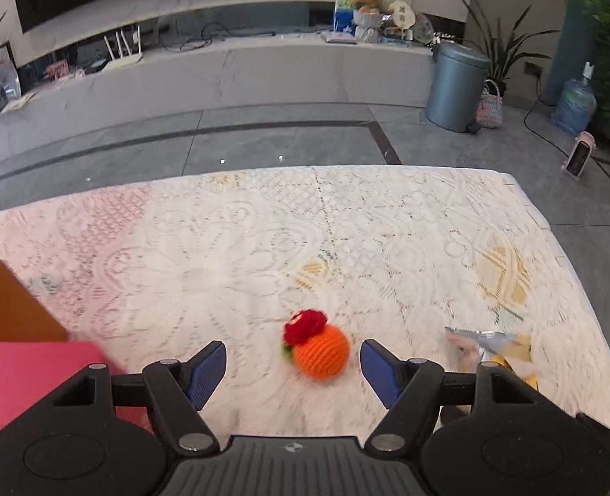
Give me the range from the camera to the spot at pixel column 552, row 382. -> About 22 centimetres.
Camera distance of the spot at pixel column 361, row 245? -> Depth: 32 centimetres.
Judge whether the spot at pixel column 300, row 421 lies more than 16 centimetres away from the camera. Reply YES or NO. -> YES.
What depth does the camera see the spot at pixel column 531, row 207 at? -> Roughly 38 centimetres.
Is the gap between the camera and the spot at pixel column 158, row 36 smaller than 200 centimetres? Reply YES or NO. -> YES.
